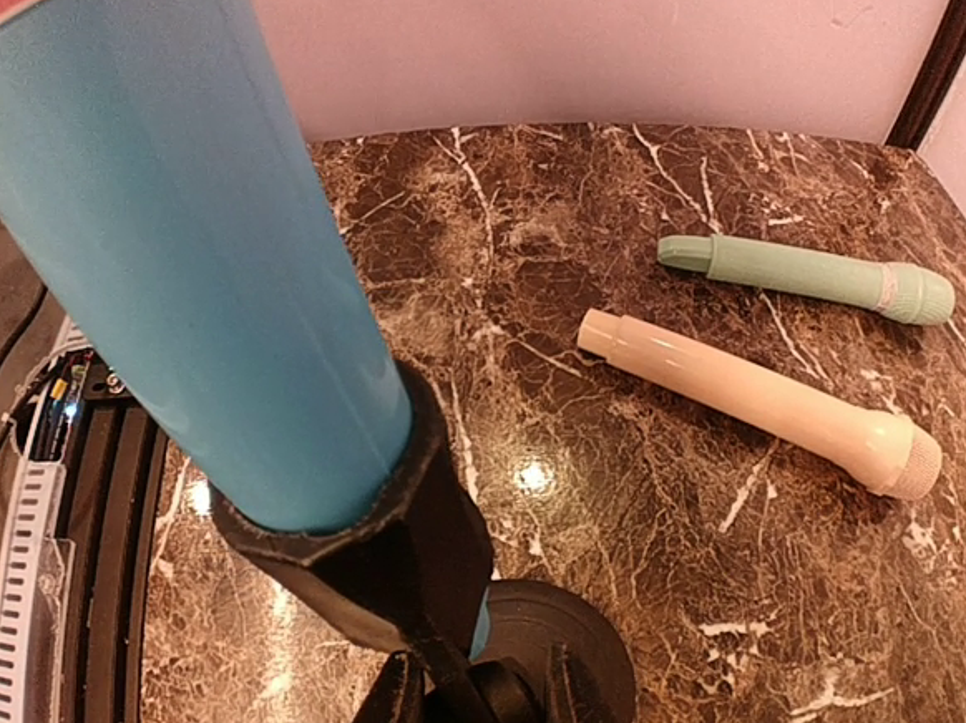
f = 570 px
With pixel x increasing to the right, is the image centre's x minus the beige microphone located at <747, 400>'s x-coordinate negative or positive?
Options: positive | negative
negative
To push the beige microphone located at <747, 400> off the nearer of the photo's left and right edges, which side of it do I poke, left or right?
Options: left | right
left
